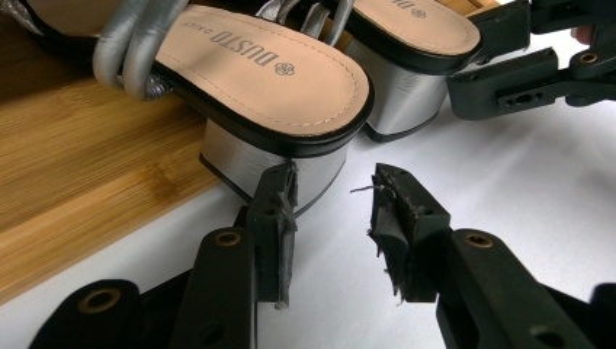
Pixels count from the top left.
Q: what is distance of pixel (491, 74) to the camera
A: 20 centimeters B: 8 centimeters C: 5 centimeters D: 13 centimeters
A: D
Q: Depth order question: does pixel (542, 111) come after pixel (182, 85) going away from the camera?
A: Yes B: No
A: A
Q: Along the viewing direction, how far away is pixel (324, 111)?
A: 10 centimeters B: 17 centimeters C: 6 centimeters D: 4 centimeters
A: A
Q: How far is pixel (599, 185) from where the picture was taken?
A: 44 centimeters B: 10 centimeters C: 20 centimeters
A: C
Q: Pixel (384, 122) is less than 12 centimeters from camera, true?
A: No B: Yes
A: A
